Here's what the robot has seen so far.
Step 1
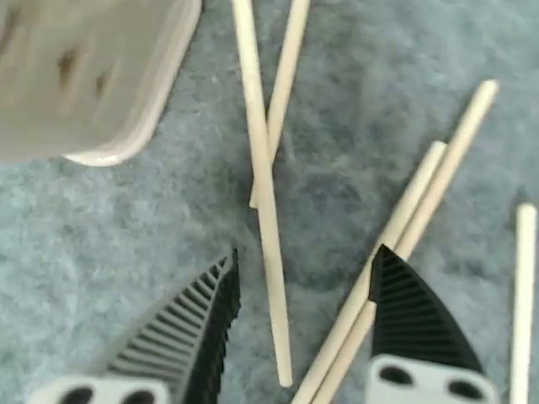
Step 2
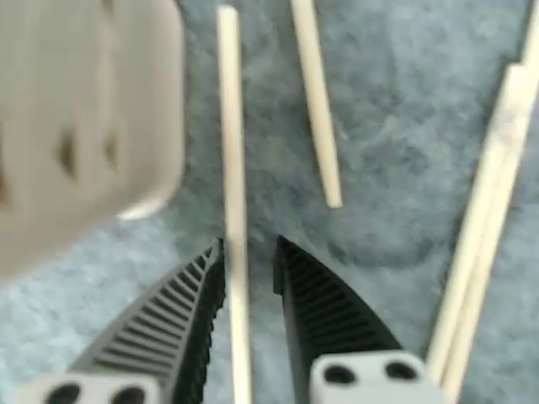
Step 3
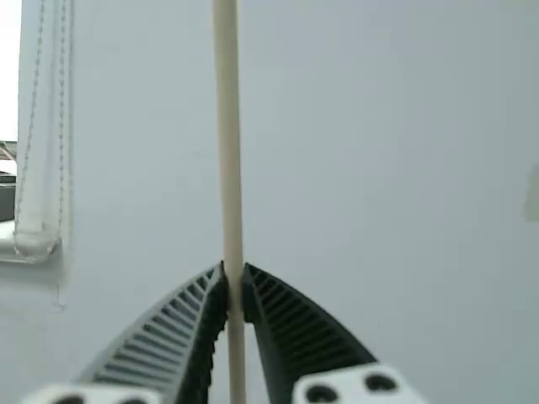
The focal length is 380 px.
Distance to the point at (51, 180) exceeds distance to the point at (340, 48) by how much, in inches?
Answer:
2.2 in
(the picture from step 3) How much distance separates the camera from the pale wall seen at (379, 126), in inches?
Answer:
14.2 in
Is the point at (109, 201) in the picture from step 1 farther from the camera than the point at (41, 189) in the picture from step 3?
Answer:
no
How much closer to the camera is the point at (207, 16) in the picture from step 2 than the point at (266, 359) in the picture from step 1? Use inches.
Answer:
1.6 in
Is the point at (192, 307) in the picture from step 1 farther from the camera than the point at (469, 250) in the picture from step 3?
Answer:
no
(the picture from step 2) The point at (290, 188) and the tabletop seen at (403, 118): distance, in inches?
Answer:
1.7 in
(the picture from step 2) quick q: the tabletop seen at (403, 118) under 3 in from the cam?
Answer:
no
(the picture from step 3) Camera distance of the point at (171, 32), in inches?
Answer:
13.9 in
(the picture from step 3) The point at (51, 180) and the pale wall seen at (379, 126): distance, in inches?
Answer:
13.2 in
